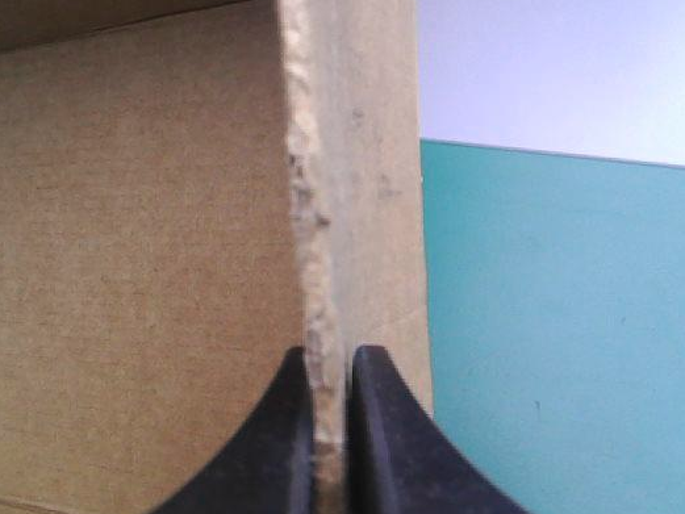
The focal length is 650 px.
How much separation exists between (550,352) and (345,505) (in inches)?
16.56

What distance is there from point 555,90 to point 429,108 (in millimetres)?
116

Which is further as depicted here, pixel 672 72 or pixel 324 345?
pixel 672 72

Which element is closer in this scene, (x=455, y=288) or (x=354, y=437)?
(x=354, y=437)

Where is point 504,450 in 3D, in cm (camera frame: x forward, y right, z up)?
(46.7, 11.3, -13.5)

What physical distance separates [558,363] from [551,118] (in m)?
0.228

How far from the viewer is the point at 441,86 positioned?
2.098ft

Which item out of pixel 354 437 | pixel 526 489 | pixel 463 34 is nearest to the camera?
pixel 354 437

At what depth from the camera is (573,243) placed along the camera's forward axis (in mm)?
526

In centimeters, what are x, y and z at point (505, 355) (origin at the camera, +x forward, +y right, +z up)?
(49.7, 12.2, -7.4)

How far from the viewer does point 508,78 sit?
0.619m

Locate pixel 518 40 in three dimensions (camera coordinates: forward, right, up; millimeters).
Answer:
(635, 173, 214)

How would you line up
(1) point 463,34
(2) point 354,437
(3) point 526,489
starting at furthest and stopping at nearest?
1. (1) point 463,34
2. (3) point 526,489
3. (2) point 354,437

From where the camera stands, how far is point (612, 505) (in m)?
0.434

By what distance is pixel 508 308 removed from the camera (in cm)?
51.4

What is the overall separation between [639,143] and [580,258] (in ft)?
0.396

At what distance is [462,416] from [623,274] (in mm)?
165

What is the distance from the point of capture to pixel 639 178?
21.21 inches

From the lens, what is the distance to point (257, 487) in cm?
7.6

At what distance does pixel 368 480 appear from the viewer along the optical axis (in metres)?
0.086

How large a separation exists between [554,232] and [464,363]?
133 mm

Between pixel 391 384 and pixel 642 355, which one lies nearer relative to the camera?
pixel 391 384

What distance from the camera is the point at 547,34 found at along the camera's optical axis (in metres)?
0.627
